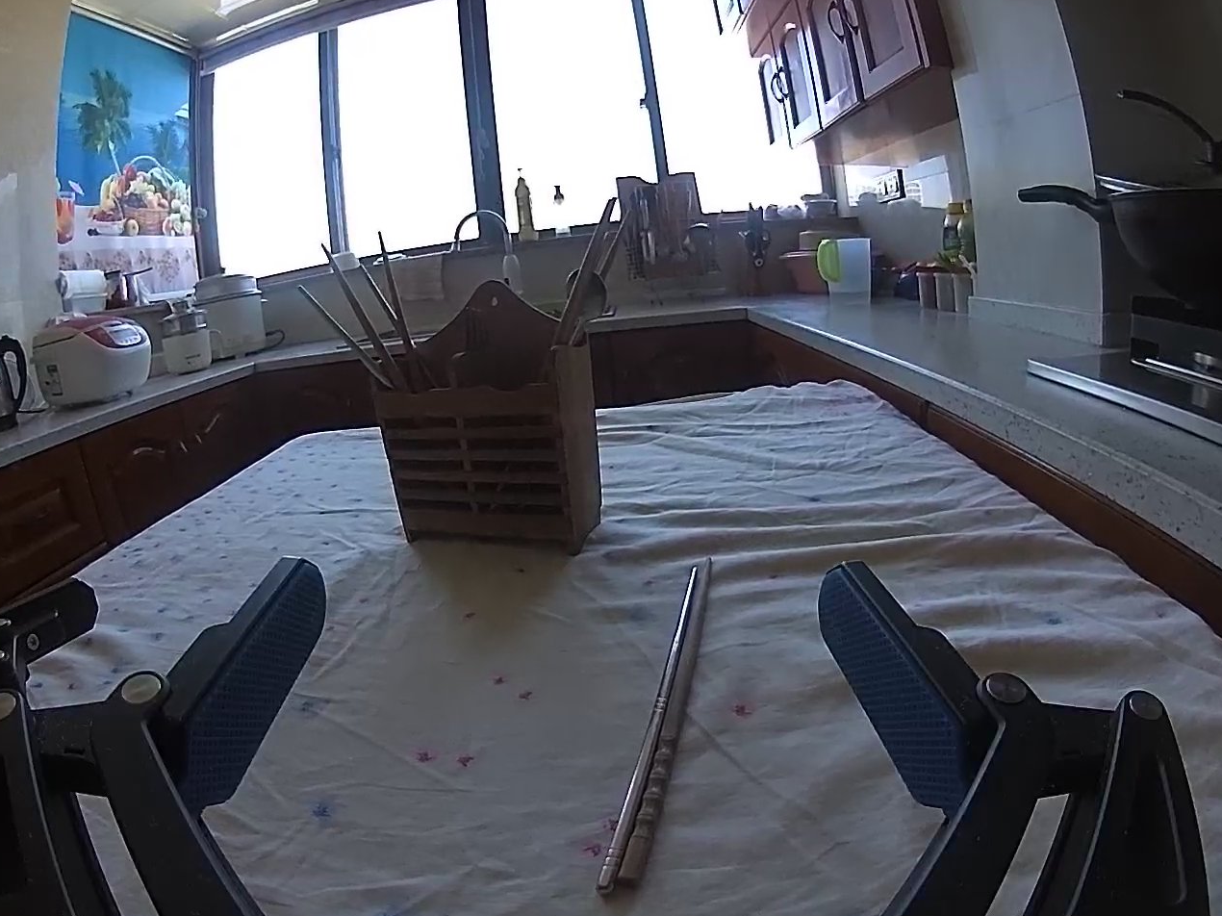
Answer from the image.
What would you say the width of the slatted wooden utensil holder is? 15.6cm
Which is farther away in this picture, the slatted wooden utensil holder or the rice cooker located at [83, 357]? the rice cooker
